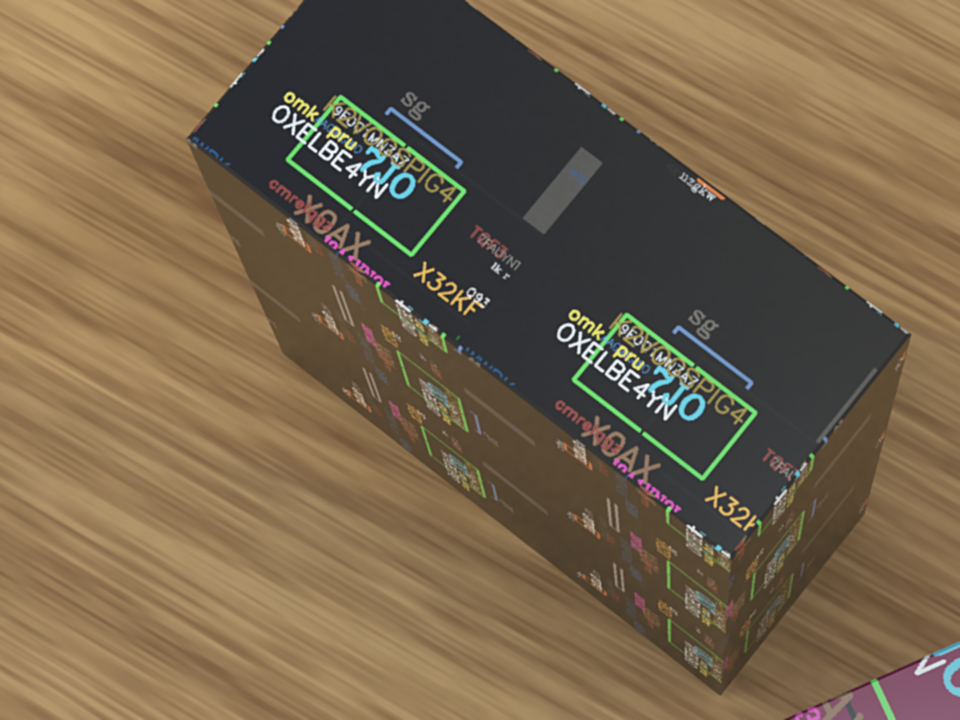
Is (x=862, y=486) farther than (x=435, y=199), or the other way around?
(x=862, y=486)

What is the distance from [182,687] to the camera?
94.9 cm

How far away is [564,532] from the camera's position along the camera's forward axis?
2.899 feet

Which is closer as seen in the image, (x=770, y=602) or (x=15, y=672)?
(x=770, y=602)

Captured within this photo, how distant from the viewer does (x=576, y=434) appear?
756 mm

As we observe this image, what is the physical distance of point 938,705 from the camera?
0.845 metres

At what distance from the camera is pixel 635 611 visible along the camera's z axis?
91.5 centimetres

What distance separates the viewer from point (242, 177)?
30.44 inches

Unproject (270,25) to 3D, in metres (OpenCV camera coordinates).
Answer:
(-0.059, -0.094, 0.992)

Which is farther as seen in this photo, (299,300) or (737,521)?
(299,300)

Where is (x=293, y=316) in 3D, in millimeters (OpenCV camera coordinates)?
(-47, -11, 893)

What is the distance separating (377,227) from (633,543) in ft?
0.347

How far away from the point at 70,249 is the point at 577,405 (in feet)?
0.862

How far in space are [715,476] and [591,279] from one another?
0.167ft

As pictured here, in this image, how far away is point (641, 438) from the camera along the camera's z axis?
2.476 ft

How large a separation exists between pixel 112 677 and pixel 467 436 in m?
0.147

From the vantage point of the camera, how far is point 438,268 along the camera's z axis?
76.6cm
